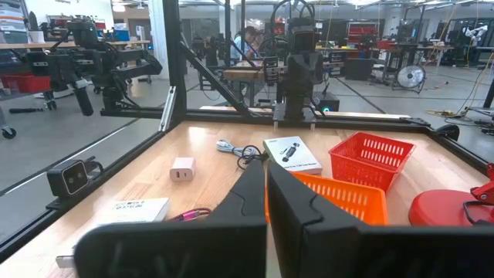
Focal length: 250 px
Please report the offset of the white power adapter from the fingertips as a signed x, y, z triple in meters along the camera axes x right, y down, z forward.

(-0.127, 0.039, 0.352)

